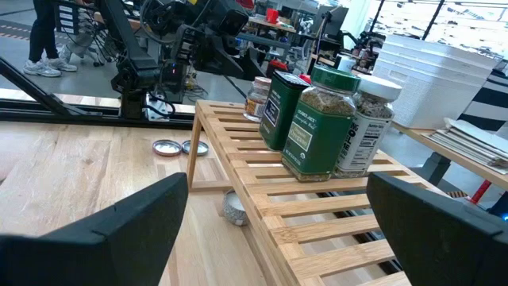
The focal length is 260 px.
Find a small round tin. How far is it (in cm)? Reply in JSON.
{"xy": [167, 148], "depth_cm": 56.9}
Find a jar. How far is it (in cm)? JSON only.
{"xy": [325, 110], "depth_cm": 22.7}
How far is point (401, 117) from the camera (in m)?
1.070
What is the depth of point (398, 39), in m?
1.065
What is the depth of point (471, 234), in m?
0.062
